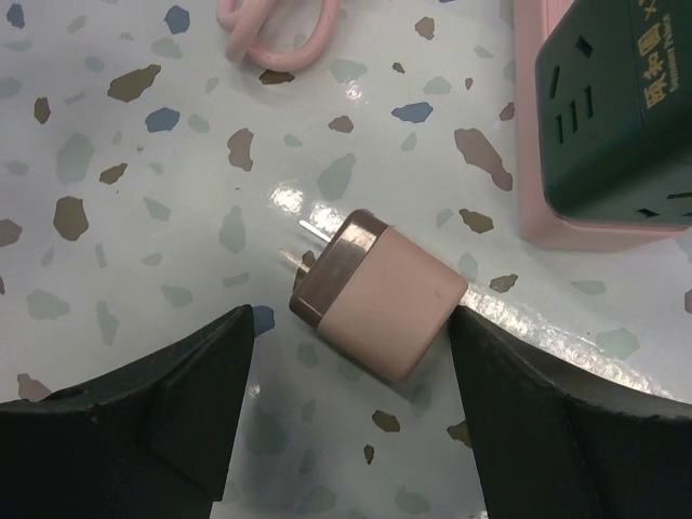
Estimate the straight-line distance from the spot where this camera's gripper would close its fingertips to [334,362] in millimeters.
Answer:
19

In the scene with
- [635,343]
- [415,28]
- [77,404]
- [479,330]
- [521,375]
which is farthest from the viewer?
[415,28]

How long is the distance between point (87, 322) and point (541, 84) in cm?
18.6

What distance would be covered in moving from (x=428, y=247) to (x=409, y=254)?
29 millimetres

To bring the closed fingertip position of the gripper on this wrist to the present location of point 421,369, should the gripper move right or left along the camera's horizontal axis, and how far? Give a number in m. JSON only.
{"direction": "right", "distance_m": 0.025}

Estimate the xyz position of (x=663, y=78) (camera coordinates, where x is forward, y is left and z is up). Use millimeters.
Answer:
(77, -57, 34)

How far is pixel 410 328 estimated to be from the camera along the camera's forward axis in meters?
0.128

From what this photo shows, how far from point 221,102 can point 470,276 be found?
12.8cm

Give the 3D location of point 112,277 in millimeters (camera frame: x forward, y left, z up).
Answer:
(173, 99, -5)

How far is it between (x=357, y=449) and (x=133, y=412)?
3.74 inches

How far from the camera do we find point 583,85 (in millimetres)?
102

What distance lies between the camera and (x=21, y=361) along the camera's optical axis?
17.0 centimetres

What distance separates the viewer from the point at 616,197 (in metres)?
0.099

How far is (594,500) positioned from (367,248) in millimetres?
88

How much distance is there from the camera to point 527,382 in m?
0.082

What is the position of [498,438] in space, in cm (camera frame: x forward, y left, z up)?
(9.7, -3.3, -3.9)

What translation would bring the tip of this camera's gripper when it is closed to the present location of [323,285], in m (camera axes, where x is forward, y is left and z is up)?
(-0.016, 0.008, 0.012)

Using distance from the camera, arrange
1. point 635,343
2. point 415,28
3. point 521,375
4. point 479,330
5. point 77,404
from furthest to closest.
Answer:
point 415,28 > point 635,343 > point 479,330 > point 521,375 > point 77,404

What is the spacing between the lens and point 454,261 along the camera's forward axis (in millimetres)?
157

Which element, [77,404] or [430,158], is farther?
[430,158]

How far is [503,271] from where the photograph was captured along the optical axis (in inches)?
6.07

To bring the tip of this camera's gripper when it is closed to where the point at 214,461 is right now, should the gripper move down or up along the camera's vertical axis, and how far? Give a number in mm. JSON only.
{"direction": "down", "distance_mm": 32}

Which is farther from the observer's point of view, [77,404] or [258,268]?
[258,268]

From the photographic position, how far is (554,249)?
15.4 centimetres

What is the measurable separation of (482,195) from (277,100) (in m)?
0.094

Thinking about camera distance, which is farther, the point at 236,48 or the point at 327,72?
the point at 327,72

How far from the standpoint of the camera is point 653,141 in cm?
8.1
